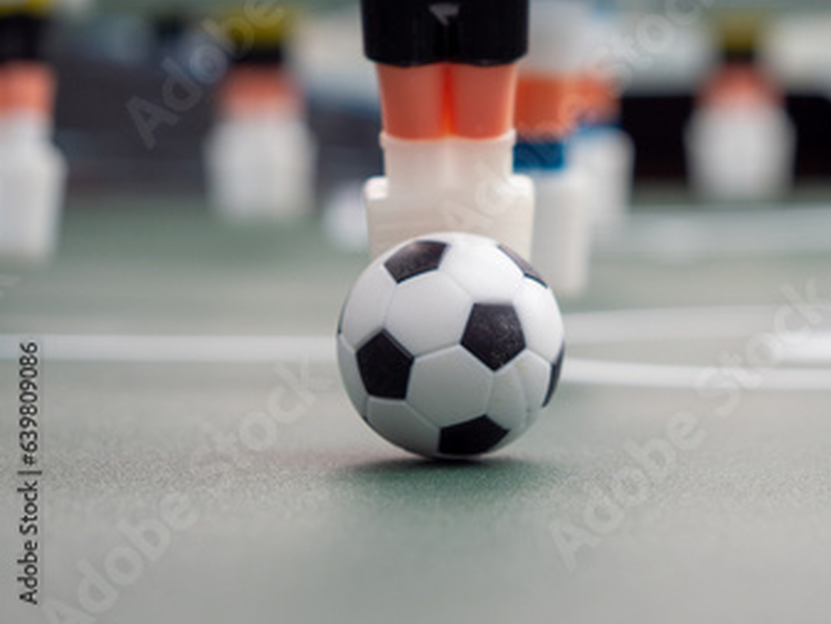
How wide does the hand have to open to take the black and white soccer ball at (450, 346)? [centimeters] About 3.1 cm, judging by the image.
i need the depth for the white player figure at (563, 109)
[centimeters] Maybe 47.9 cm.
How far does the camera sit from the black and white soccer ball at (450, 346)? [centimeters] The depth is 34.3 cm.
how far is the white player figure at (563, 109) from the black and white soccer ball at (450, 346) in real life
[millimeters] It comes to 141 mm.
